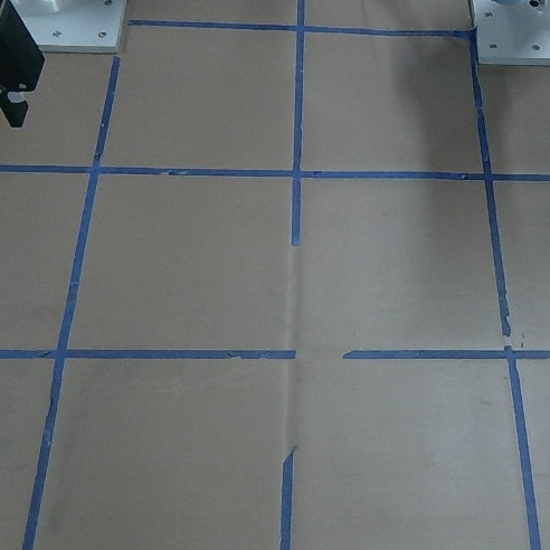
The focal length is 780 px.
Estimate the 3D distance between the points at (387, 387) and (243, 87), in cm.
44.8
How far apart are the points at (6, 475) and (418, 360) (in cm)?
43.8
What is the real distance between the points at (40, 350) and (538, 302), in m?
0.556
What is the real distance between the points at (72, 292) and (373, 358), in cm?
34.8
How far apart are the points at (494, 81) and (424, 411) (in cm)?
47.6
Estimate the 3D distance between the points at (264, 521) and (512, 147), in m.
0.548
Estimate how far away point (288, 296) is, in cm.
88.6
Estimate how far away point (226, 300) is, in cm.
88.0
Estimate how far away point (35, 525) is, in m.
0.752
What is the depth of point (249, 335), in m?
0.861
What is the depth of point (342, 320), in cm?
87.5
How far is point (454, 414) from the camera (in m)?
0.828
